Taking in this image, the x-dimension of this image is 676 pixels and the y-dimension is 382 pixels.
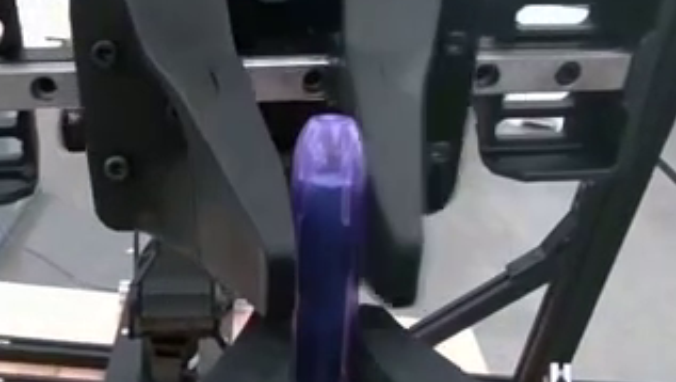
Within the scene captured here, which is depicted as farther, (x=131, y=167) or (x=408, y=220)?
(x=131, y=167)

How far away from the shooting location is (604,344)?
235.9 centimetres

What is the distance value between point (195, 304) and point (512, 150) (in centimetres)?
46.4

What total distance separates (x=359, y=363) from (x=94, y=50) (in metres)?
0.083

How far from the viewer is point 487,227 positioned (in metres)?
2.919

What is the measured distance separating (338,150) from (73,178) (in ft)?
9.388

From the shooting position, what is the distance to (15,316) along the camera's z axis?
735 millimetres

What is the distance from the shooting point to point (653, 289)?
8.899ft

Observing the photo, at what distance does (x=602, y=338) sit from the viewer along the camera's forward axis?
2.381 meters

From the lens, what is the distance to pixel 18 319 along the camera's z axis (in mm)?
733

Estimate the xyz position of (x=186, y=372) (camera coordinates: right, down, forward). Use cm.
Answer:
(-14.9, 17.8, 66.0)

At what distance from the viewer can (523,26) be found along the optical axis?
0.583ft

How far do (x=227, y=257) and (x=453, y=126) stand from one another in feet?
0.214

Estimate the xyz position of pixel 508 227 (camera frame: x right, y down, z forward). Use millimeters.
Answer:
(695, 155, 2951)

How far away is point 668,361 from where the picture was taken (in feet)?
7.680

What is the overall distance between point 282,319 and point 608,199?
538 millimetres

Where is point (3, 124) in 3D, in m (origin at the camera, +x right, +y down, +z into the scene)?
(-0.082, -0.016, 0.162)

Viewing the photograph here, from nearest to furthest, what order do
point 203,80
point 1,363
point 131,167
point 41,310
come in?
1. point 203,80
2. point 131,167
3. point 1,363
4. point 41,310

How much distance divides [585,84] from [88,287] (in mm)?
2179

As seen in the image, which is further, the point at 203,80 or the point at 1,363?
the point at 1,363

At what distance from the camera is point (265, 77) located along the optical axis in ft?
0.522

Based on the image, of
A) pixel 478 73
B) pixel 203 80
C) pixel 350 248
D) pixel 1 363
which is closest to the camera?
pixel 350 248

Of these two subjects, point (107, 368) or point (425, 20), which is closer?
point (425, 20)
